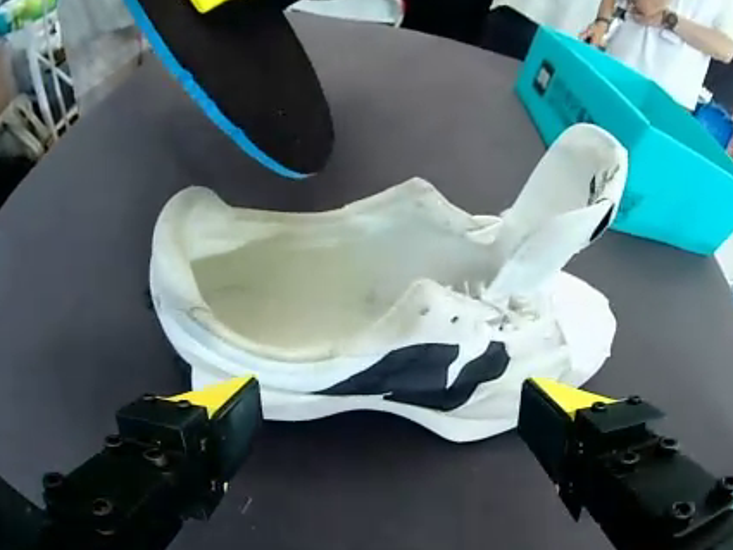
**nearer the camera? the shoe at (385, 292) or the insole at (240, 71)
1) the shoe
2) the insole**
2

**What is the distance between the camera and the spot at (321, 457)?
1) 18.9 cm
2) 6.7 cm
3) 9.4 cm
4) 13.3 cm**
1

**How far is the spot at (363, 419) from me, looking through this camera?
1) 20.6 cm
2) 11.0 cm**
1

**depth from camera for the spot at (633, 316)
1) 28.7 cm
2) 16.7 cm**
1

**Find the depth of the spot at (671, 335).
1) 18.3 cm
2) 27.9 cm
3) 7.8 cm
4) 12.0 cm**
2

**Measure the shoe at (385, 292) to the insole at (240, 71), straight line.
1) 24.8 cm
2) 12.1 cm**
2

